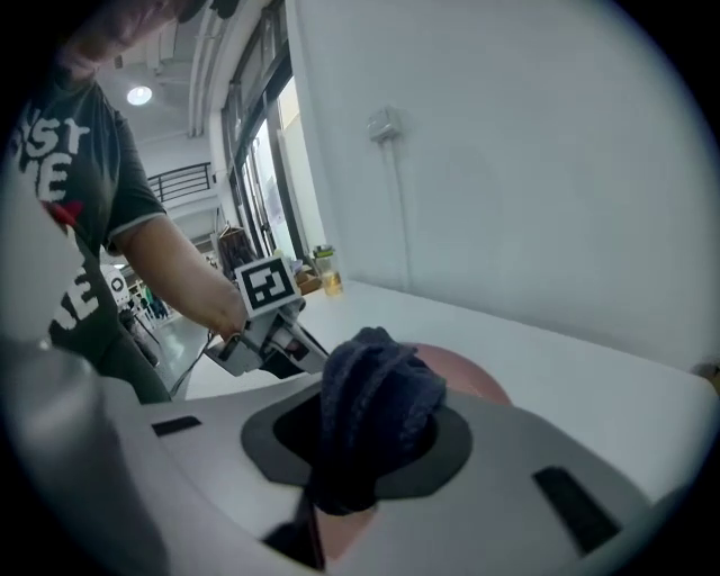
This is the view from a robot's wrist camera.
Input: Please tell me whether the spot at (266, 154) or the spot at (349, 226) is farther from the camera. Answer in a sentence.
Output: I'd go with the spot at (266, 154).
Input: Please tell me whether the spot at (399, 192) or the spot at (329, 212) is farther from the camera. Answer in a sentence.
Output: I'd go with the spot at (329, 212).
Input: Please tell me whether the spot at (385, 210) or the spot at (377, 275) is farther from the camera. Answer in a sentence.
Output: I'd go with the spot at (377, 275).
Input: Tell me the distance from the viewpoint to the spot at (405, 196). Tell me briefly.
Output: Estimated at 0.438 metres.
Input: Please compute the straight-line distance between the spot at (266, 154) and the spot at (377, 275). Tell me briefly.
Output: Estimated: 1.895 metres.
